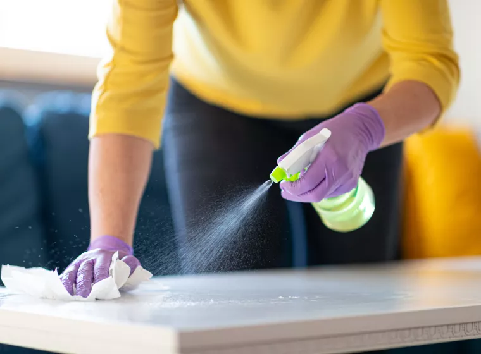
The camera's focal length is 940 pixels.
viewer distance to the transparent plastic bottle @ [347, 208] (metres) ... 1.3
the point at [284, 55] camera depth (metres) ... 1.5
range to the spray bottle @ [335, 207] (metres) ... 1.4
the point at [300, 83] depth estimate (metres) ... 1.5
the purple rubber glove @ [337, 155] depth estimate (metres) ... 1.2
